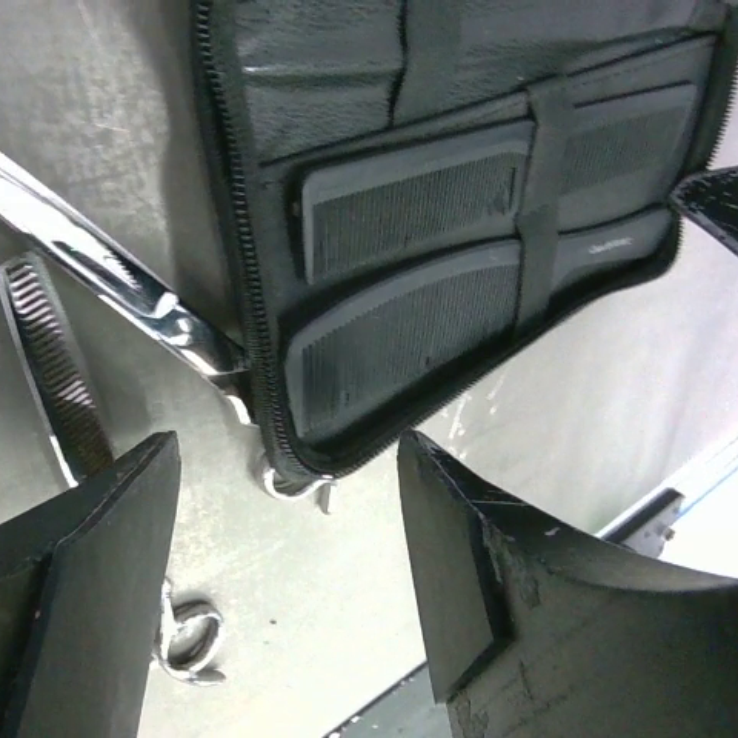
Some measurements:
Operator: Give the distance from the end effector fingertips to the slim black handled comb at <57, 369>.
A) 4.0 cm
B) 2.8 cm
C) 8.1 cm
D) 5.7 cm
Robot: D
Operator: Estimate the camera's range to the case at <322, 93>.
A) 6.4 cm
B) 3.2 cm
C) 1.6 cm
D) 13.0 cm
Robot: D
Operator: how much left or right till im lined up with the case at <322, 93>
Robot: right by 0.7 cm
